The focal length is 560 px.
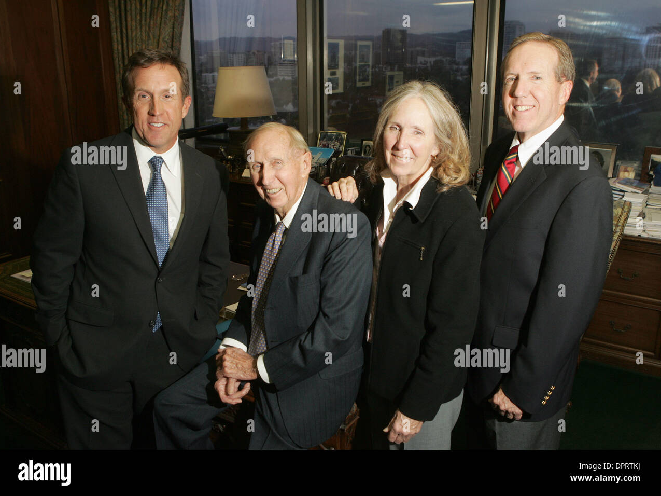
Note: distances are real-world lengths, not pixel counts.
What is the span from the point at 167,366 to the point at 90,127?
3.69 m

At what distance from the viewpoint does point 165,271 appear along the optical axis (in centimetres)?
190

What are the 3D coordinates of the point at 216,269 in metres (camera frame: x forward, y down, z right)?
(2.18, 0.08, -0.44)

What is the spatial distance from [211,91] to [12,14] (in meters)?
1.79

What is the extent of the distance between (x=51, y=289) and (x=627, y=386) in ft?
10.2

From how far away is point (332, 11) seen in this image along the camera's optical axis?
4.64m

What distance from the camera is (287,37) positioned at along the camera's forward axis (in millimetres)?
4905

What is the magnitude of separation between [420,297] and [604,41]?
2.81 metres

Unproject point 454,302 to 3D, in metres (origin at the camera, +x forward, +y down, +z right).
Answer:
(1.57, 0.15, 0.35)

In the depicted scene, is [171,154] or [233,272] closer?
[171,154]

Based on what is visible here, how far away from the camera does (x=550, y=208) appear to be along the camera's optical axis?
163 centimetres

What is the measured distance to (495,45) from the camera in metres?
3.85

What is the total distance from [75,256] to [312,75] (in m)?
3.39

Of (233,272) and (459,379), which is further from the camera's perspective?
(233,272)

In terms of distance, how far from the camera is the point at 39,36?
458 centimetres

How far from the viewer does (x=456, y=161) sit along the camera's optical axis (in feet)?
5.53

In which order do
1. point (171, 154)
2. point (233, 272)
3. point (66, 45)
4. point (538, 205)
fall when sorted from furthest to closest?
point (66, 45), point (233, 272), point (171, 154), point (538, 205)

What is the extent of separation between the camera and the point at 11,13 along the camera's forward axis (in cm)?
444

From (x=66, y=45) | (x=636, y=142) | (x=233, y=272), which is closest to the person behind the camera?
(x=233, y=272)

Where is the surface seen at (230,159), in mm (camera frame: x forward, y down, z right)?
(4830, -761, -862)

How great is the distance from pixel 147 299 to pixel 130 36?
413cm

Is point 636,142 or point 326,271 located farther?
point 636,142
